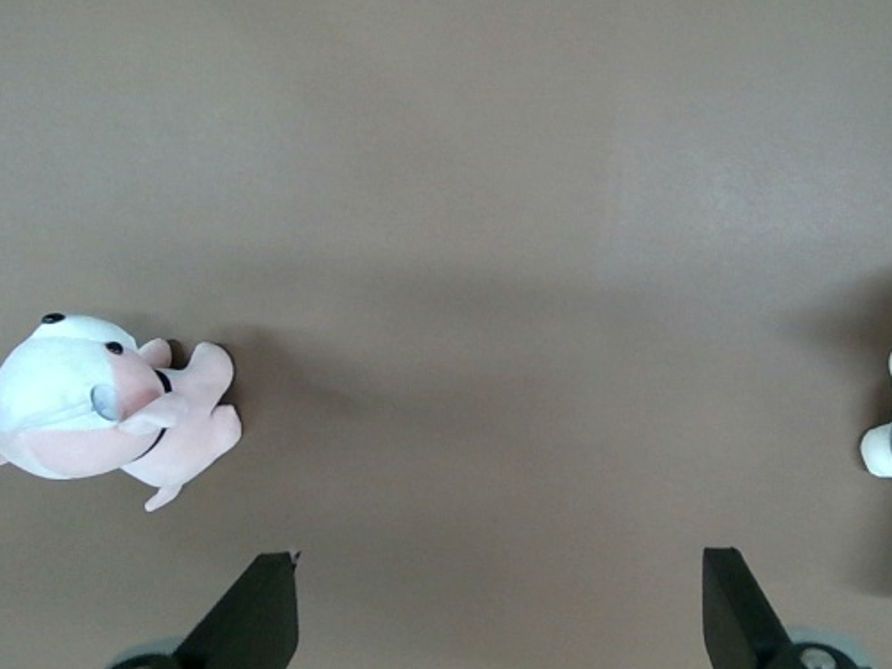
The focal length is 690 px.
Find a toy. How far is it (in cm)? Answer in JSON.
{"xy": [83, 405], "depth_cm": 44.7}
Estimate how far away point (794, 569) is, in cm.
56.3
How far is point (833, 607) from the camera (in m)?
0.563
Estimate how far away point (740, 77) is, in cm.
52.9
